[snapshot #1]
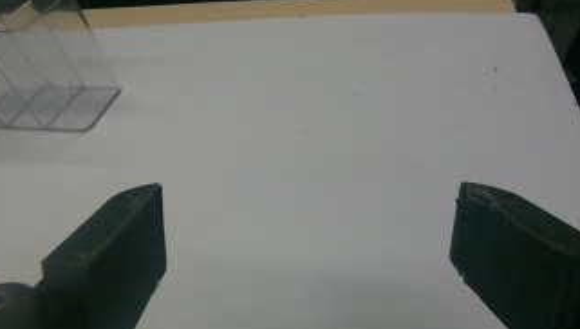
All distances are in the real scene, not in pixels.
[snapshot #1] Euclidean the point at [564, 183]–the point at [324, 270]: 0.136 m
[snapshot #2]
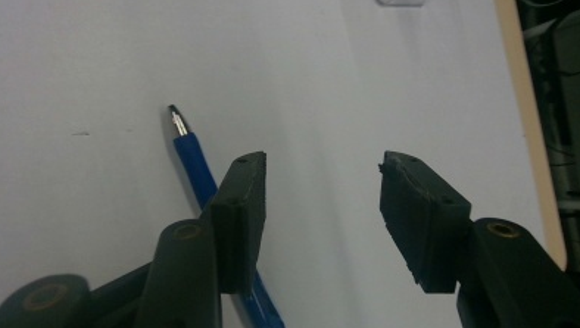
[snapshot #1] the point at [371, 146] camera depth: 0.249 m
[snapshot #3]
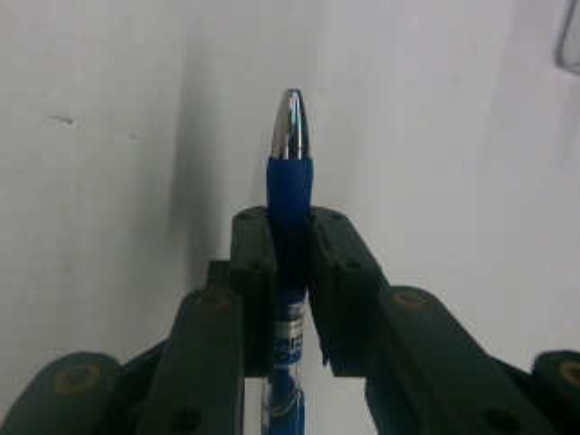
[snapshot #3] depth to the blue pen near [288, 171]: 0.094 m
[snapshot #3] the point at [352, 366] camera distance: 0.082 m
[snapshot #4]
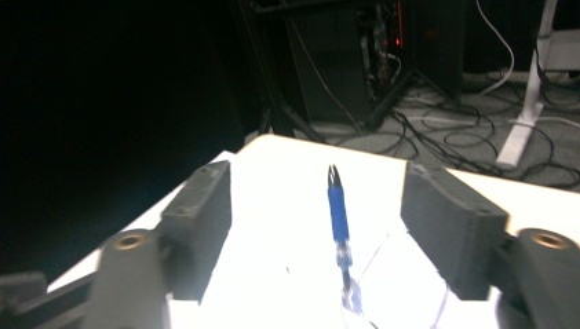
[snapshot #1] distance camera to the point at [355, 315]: 0.176 m
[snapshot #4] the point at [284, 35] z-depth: 1.338 m
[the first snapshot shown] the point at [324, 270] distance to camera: 0.194 m
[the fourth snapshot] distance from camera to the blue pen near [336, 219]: 0.202 m
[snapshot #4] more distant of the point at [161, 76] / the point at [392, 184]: The point at [161, 76]
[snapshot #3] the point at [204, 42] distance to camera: 0.114 m
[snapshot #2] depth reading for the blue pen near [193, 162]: 0.156 m
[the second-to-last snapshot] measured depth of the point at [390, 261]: 0.174 m
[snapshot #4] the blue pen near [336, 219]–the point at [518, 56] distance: 1.818 m
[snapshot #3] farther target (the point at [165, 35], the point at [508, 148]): The point at [508, 148]
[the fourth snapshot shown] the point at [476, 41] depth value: 1.565 m
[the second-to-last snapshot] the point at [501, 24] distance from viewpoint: 0.173 m
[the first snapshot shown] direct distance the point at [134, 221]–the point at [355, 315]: 0.130 m
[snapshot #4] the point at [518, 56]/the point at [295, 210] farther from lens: The point at [518, 56]
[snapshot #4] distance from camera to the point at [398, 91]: 1.734 m
